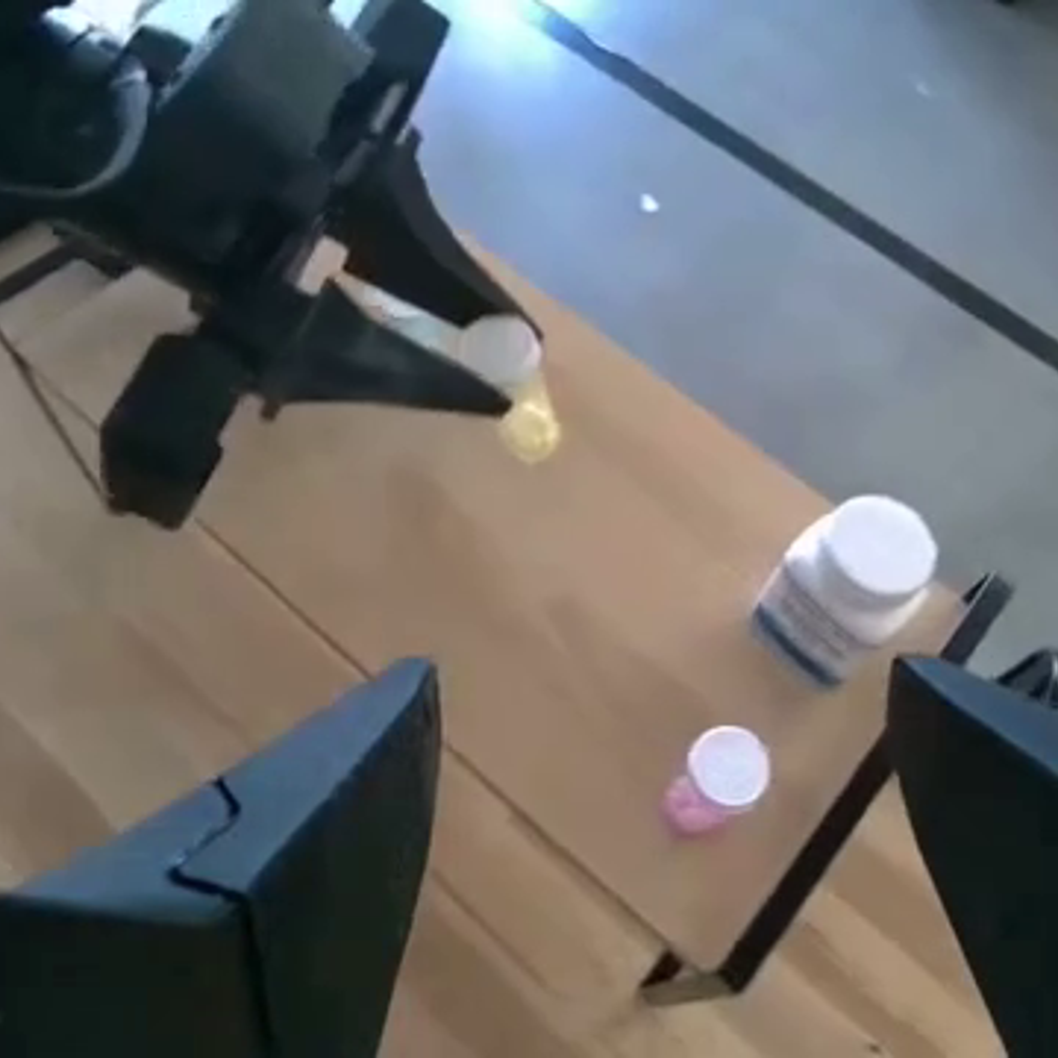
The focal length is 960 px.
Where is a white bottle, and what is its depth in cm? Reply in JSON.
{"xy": [847, 586], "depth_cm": 32.7}
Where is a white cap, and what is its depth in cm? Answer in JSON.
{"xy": [730, 768], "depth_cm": 31.1}
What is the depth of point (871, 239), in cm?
194.5
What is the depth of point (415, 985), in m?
0.455
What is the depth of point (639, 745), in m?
0.373
